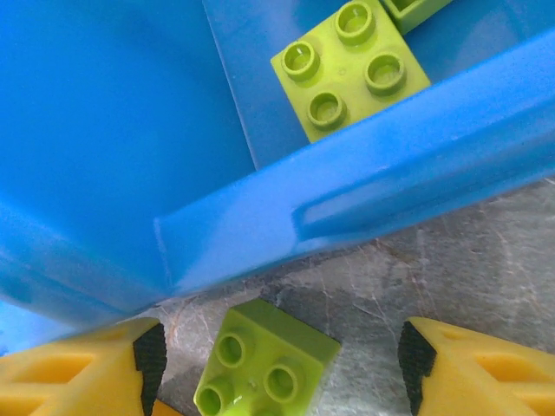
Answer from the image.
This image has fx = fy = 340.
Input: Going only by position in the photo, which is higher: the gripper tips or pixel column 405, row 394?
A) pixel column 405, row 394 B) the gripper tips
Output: B)
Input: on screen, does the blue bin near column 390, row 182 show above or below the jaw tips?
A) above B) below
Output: A)
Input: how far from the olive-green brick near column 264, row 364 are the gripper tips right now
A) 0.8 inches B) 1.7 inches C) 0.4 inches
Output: C)
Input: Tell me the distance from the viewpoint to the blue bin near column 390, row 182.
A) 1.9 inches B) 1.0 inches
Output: A)
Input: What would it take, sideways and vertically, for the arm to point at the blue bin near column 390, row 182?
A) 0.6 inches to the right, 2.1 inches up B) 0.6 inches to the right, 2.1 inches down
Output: A)
